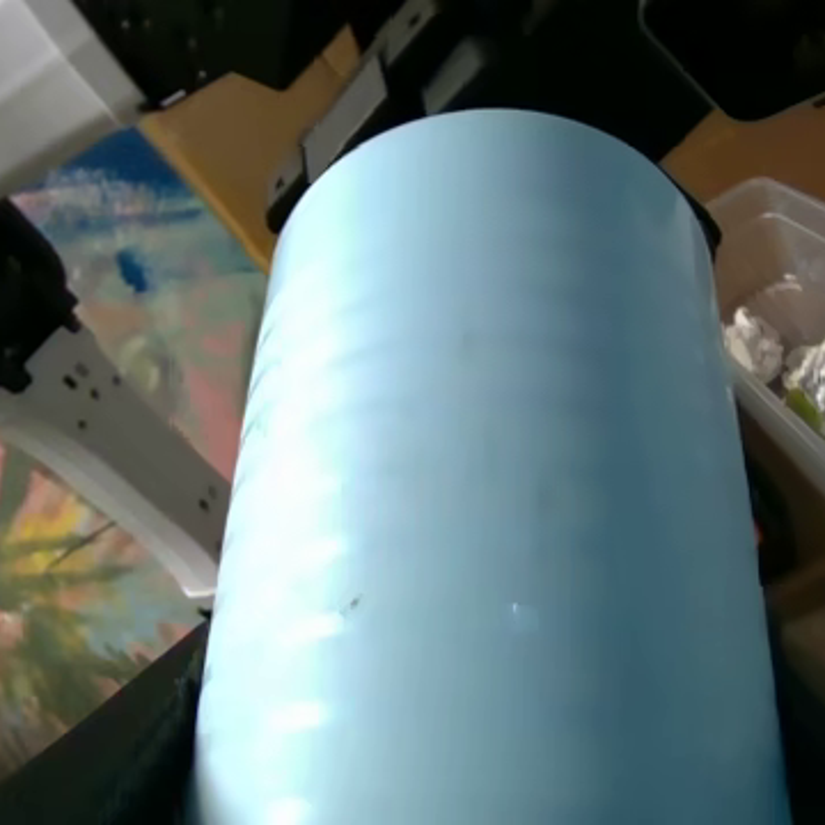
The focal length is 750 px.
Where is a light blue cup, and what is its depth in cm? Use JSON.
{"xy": [489, 661], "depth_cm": 5.9}
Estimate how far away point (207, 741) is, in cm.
6.8
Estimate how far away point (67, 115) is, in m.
0.254
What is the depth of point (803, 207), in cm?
57.4
